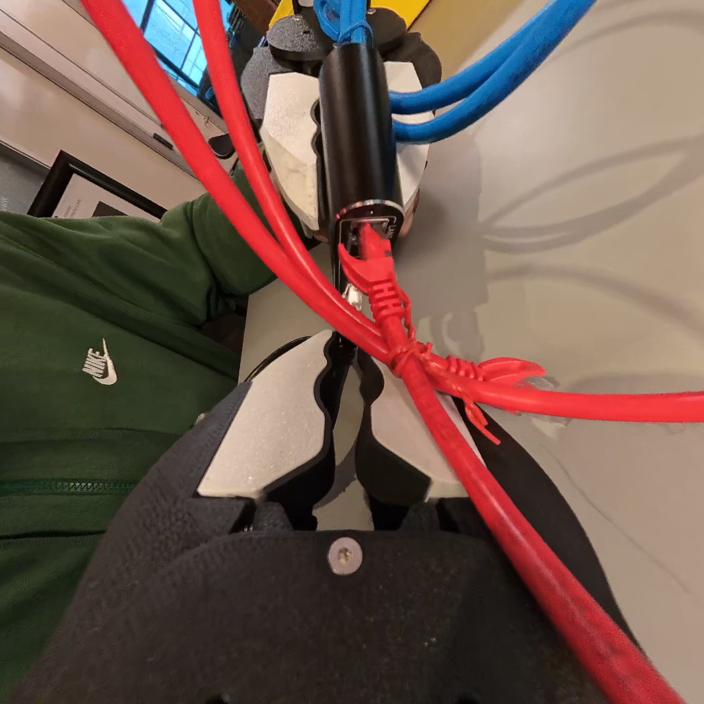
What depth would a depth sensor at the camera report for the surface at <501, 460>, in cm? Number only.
7.0
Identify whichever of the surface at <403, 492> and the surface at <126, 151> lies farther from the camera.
surface at <126, 151>
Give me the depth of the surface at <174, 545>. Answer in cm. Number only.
5.5
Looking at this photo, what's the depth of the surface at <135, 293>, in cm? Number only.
34.9
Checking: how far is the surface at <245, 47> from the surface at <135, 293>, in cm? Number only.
521.2
